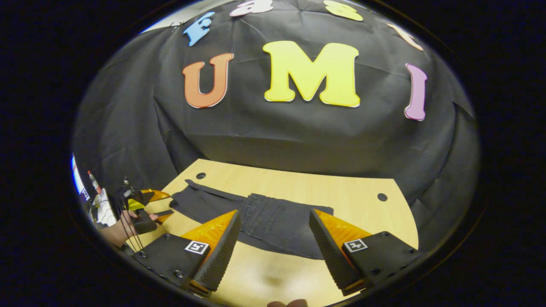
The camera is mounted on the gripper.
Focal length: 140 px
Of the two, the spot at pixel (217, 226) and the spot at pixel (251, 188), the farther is the spot at pixel (251, 188).
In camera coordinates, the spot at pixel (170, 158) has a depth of 25.4 inches.
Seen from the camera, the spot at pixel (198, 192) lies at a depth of 19.4 inches.
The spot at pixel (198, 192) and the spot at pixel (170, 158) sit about 14.9 inches from each other.
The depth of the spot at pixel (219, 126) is 22.1 inches.
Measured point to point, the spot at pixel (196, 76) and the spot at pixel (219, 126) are 11.8 inches apart.
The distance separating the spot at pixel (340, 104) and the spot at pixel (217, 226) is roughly 20.5 inches.
